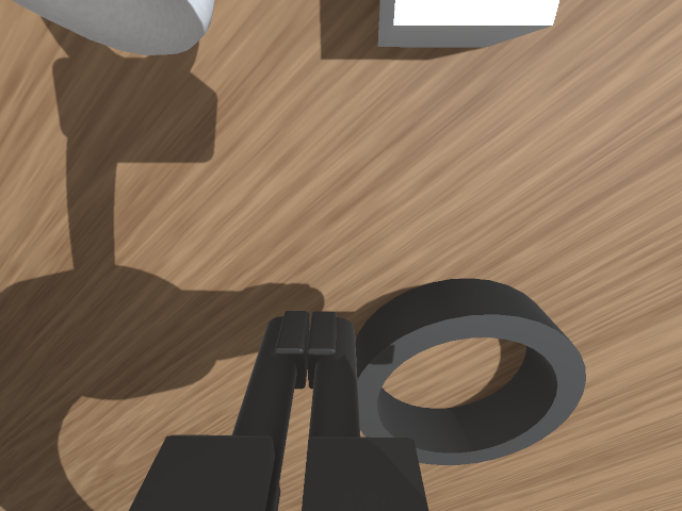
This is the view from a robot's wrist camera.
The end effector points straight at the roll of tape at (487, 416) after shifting 0.088 m right and 0.070 m down.
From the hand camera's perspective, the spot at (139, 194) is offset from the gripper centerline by 0.045 m up.
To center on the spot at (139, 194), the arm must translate left.
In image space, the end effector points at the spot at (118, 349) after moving down.
